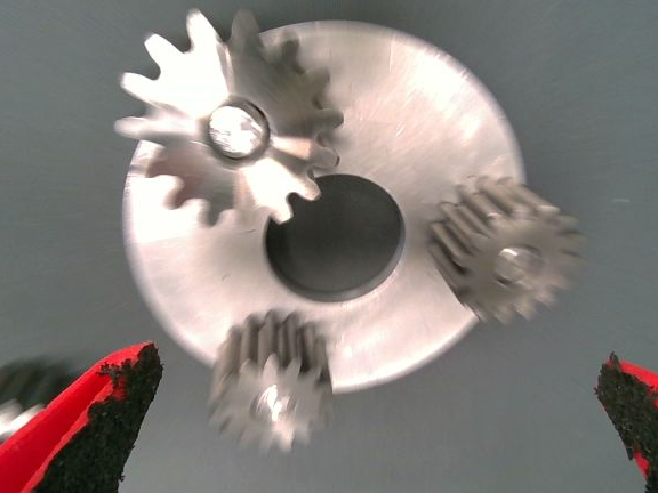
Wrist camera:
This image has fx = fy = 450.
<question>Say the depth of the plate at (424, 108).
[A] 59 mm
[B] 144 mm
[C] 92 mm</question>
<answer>[B] 144 mm</answer>
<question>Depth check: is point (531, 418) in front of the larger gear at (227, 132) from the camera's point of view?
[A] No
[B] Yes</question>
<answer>[A] No</answer>
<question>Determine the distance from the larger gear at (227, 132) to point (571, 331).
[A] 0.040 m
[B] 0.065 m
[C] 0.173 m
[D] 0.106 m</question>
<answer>[C] 0.173 m</answer>
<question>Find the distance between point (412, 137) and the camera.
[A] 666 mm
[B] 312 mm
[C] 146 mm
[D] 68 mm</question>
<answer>[C] 146 mm</answer>
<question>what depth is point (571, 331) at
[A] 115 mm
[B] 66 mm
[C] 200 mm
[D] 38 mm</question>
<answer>[C] 200 mm</answer>
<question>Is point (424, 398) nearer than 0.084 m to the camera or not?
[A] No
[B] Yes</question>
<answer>[A] No</answer>
